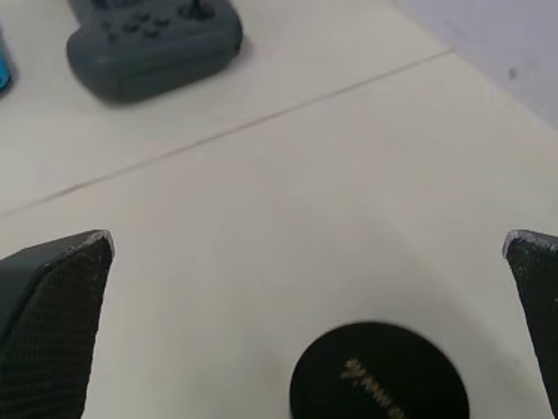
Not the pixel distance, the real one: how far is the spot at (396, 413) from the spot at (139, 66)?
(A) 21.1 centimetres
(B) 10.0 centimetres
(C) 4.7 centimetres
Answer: A
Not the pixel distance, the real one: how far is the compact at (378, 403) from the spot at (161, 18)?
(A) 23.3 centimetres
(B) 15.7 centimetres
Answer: A
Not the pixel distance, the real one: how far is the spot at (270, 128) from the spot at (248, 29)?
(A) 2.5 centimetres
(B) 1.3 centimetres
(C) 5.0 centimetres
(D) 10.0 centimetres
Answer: D
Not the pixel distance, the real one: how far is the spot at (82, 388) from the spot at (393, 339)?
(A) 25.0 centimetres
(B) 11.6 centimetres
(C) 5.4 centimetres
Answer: B
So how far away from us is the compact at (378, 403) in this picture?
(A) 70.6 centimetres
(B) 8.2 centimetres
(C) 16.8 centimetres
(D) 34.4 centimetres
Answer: C
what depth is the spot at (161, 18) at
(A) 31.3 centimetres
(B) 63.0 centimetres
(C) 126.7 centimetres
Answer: A
